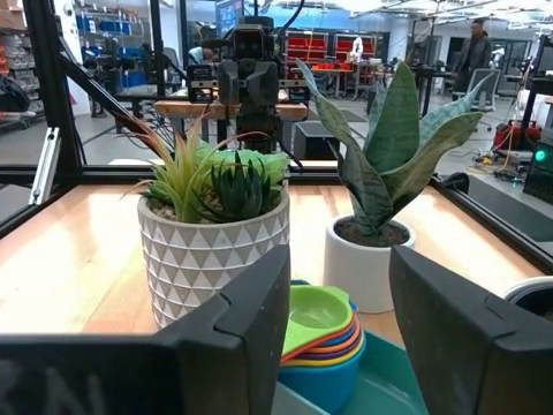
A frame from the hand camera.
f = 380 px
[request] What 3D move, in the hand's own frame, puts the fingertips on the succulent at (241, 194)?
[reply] You'd move 5.8 centimeters left, 3.5 centimeters down and 17.3 centimeters forward.
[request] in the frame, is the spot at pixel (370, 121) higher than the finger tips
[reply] Yes.
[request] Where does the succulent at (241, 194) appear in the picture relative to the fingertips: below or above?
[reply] The succulent at (241, 194) appears above the fingertips in the picture.
